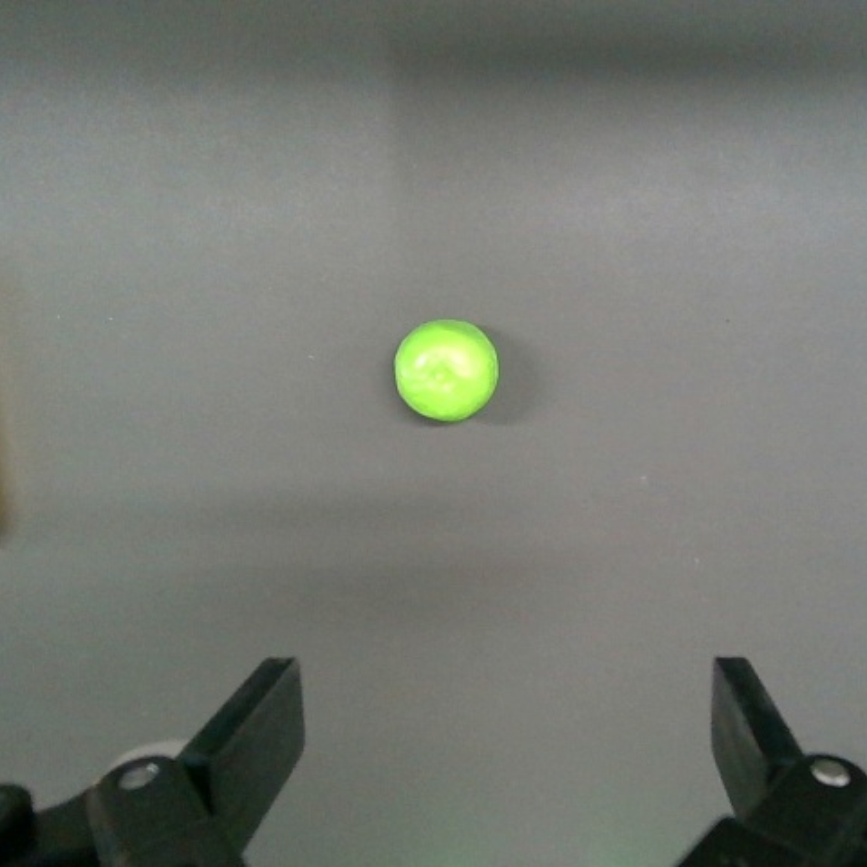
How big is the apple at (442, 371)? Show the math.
Actual span ≈ 7.7 cm
Opposite edges: (394, 371), (499, 371)
Span in the image = 499 - 394 = 105 px
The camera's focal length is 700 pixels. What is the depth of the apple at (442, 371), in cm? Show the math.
Distance from the camera = focal length · actual span / span in the image = 700 · 7.7 / 105 = 51.3 cm
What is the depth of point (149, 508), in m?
0.596
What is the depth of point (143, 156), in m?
0.539
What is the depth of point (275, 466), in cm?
58.8
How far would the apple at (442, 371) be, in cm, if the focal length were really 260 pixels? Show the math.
Distance from the camera = focal length · actual span / span in the image = 260 · 7.7 / 105 = 19.1 cm
